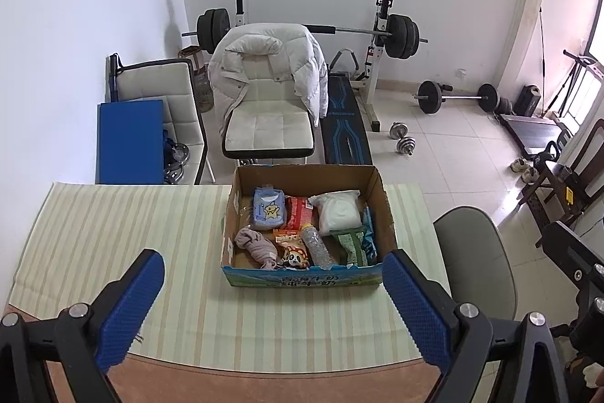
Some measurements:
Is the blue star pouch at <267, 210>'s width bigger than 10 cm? nope
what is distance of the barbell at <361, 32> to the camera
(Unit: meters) Close to 1.673 m.
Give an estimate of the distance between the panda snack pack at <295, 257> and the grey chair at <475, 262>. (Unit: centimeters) 42.4 cm or so.
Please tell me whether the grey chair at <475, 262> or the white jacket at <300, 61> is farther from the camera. That would be the white jacket.
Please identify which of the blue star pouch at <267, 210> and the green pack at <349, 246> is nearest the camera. That would be the green pack.
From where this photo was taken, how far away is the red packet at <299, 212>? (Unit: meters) Its depth is about 0.640 m.
